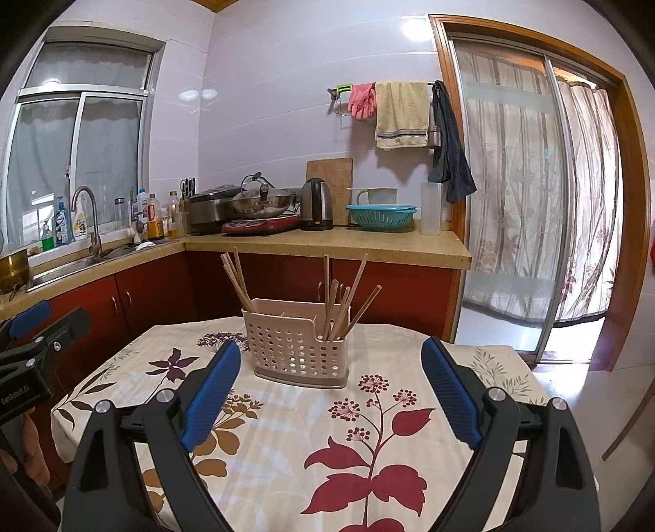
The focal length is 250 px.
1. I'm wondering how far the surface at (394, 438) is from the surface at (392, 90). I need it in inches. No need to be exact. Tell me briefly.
Estimated: 50 inches.
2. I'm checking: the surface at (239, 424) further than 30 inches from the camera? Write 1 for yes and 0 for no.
0
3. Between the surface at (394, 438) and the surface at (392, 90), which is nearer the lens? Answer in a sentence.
The surface at (394, 438) is in front.
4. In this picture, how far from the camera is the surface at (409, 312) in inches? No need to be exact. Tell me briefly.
28 inches or so.
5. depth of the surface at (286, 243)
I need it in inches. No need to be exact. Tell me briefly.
Roughly 32 inches.
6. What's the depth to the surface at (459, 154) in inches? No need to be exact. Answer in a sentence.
I'd say 35 inches.
